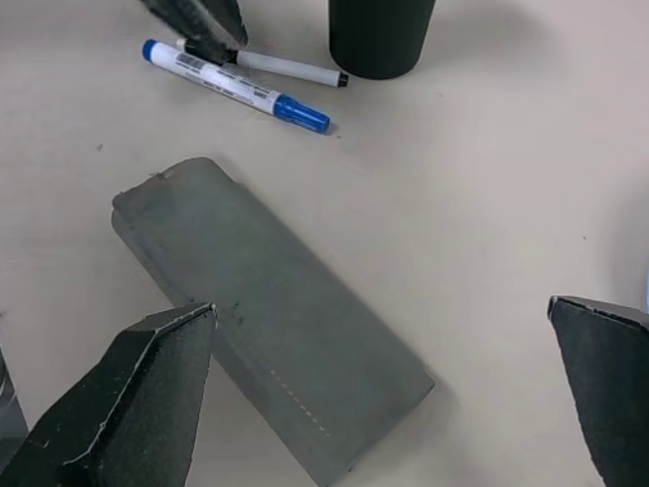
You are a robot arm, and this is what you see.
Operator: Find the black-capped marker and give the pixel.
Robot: (287, 70)
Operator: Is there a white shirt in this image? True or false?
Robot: False
